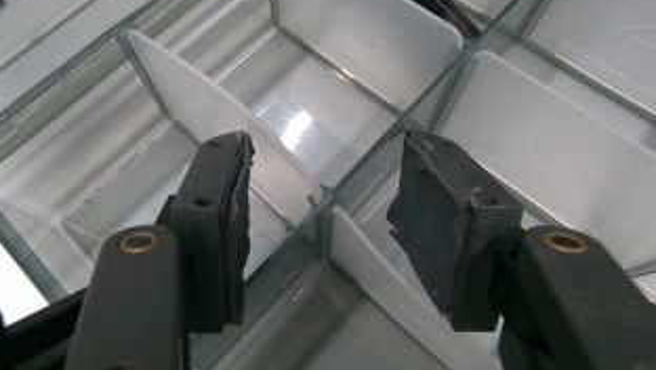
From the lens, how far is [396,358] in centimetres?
11.7

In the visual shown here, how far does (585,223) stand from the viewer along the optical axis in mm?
121

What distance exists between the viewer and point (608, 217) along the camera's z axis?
11.3 cm

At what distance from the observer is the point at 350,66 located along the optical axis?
14.2cm

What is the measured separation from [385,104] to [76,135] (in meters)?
0.097

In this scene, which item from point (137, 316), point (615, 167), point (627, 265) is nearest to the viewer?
point (137, 316)

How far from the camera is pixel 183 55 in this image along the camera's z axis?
0.149 m

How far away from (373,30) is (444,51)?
2.2 centimetres

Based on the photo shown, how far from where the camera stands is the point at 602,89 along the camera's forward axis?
146mm

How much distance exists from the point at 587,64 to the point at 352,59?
0.072 metres

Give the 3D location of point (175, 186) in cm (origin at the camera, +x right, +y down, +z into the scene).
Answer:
(-4.5, 0.0, 13.2)

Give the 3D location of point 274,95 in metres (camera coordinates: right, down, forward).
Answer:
(-0.017, -0.029, 0.145)

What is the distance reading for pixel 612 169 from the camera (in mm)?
100

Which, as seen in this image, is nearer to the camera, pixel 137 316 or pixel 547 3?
pixel 137 316

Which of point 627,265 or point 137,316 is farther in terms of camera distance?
point 627,265

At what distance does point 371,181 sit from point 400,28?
0.130ft

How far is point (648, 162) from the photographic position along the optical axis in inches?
3.65

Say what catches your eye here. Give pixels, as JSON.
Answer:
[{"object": "divider", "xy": [196, 112]}]
